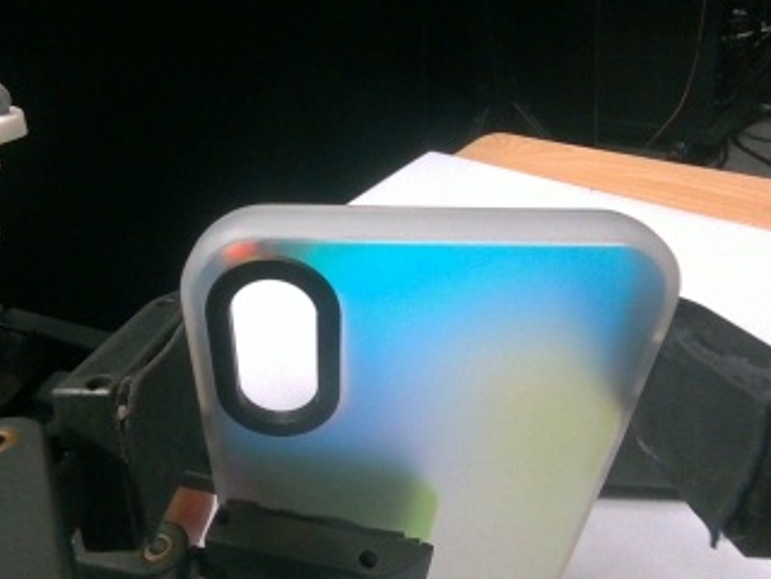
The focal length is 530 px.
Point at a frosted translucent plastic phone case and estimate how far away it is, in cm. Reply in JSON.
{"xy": [492, 310], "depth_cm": 7.2}
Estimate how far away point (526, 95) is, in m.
1.488
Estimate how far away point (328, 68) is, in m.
1.189
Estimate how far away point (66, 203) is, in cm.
84.3
